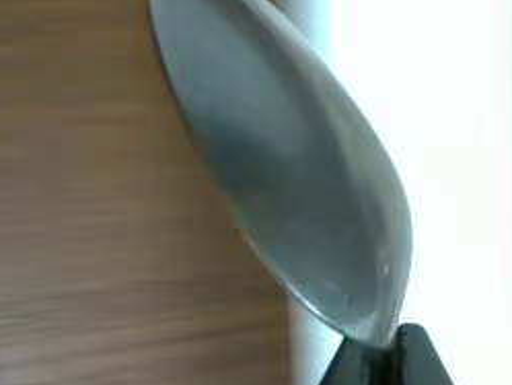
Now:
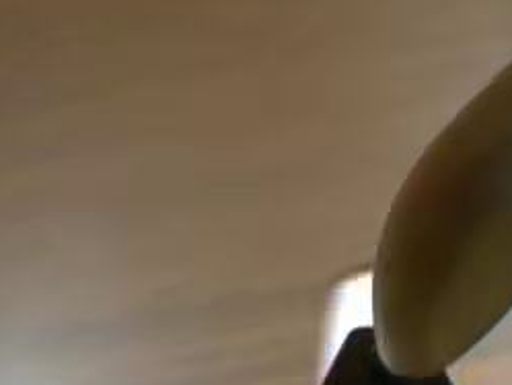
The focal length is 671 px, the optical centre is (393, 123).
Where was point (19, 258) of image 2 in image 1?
out of view
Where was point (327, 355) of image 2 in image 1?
out of view
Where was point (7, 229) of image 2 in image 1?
out of view
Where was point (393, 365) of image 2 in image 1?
on the gripper
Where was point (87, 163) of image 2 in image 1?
out of view
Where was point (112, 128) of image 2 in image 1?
out of view
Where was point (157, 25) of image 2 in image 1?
out of view
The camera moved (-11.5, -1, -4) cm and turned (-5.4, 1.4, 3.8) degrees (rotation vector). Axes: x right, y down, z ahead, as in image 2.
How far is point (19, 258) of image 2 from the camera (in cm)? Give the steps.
In image 1: out of view, so can't triangulate
Estimated depth ≈ 20.8 cm
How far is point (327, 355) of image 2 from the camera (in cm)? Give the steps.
In image 1: out of view, so can't triangulate
Estimated depth ≈ 24.0 cm
